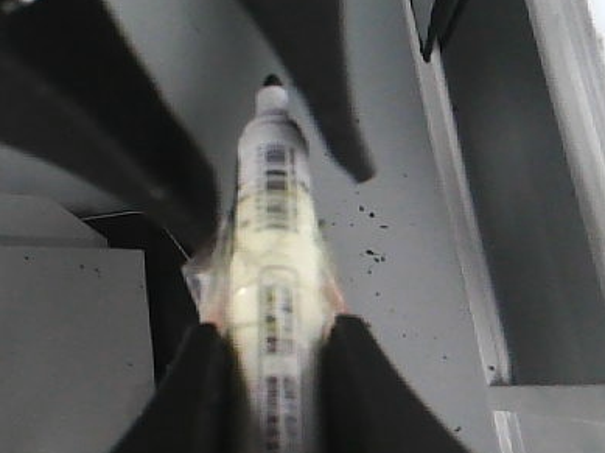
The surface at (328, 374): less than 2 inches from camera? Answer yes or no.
no
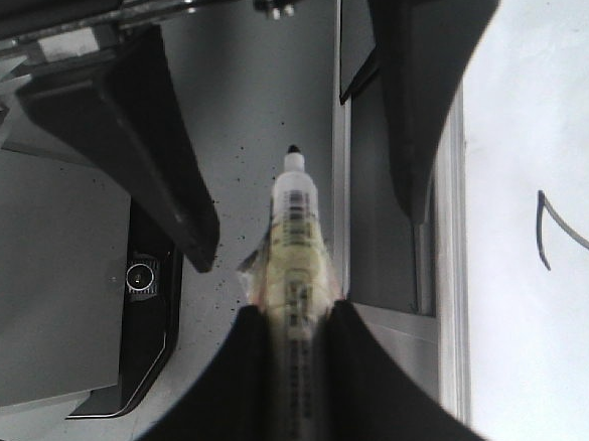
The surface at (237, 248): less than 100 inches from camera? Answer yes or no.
yes
